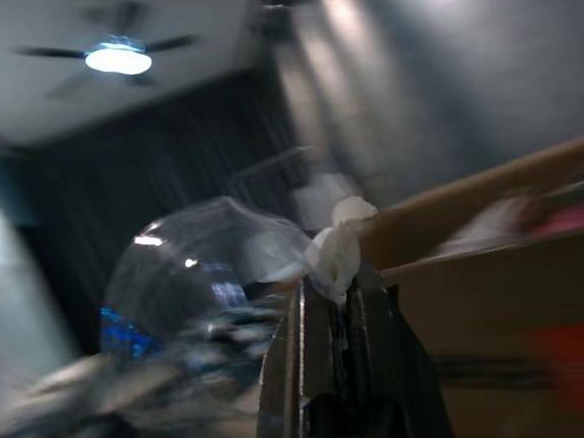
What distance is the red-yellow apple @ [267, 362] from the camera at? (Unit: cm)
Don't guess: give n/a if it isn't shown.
n/a
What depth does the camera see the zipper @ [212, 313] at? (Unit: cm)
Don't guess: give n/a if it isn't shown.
n/a
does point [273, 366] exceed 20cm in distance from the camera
no
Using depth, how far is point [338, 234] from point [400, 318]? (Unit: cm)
2.3cm
